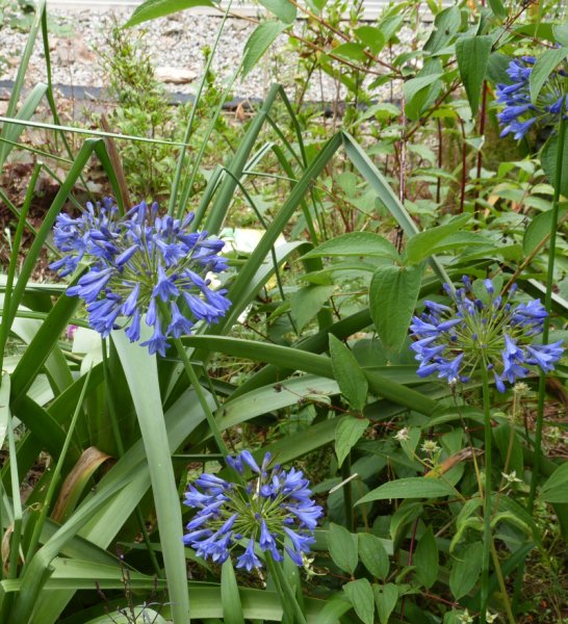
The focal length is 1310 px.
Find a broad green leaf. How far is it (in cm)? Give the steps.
Pixel: (385, 193)
Endpoints: (341, 132), (448, 282)
Size in pixels = sqrt((448 - 341)^2 + (282 - 132)^2) = 184 px
Actual size ≈ 19.4 cm
Distance = focal length * actual size / size in pixels = 1310 * 19.4 / 184 = 138.1 cm
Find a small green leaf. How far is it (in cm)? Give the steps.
Pixel: (410, 489)
Endpoints: (357, 501), (450, 486)
Size in pixels = sqrt((450 - 357)^2 + (501 - 486)^2) = 94 px
Actual size ≈ 8.4 cm
Distance = focal length * actual size / size in pixels = 1310 * 8.4 / 94 = 117.1 cm
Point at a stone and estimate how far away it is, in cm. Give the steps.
Pixel: (175, 75)
Endpoints: (156, 73), (197, 76)
Size in pixels = sqrt((197 - 156)^2 + (76 - 73)^2) = 41 px
Actual size ≈ 11.5 cm
Distance = focal length * actual size / size in pixels = 1310 * 11.5 / 41 = 367.4 cm
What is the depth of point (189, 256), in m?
1.097
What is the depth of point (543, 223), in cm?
128.9
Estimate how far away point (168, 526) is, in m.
1.159
